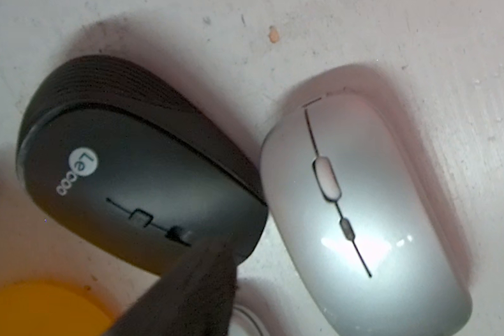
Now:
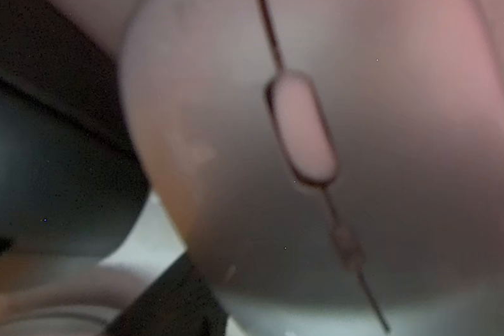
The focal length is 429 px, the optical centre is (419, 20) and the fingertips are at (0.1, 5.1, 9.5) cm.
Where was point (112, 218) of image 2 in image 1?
[252, 231]
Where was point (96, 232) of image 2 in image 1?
[245, 239]
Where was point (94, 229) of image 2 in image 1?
[244, 237]
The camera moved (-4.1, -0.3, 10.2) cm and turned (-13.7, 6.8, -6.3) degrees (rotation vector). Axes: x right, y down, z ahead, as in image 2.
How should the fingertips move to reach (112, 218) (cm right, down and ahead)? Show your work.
Same point in image 1: (252, 231)
Lens distortion: small, but non-square pixels can throw off triangulation
Depth by eye ≈ 7.6 cm
Right of the camera ≈ -5.4 cm
Down from the camera ≈ 3.3 cm
Offset = (right, down, depth) − fingertips = (-5.4, 3.3, 7.6) − (0.1, 5.1, 9.5) = (-5.5, -1.8, -1.9) cm
Is that point where the fingertips would close? no
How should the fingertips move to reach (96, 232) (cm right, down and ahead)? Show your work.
Same point in image 1: (245, 239)
Lens distortion: small, but non-square pixels can throw off triangulation
Depth by eye ≈ 7.6 cm
Right of the camera ≈ -5.7 cm
Down from the camera ≈ 3.5 cm
Offset = (right, down, depth) − fingertips = (-5.7, 3.5, 7.6) − (0.1, 5.1, 9.5) = (-5.8, -1.6, -1.9) cm
Is that point where the fingertips would close? no
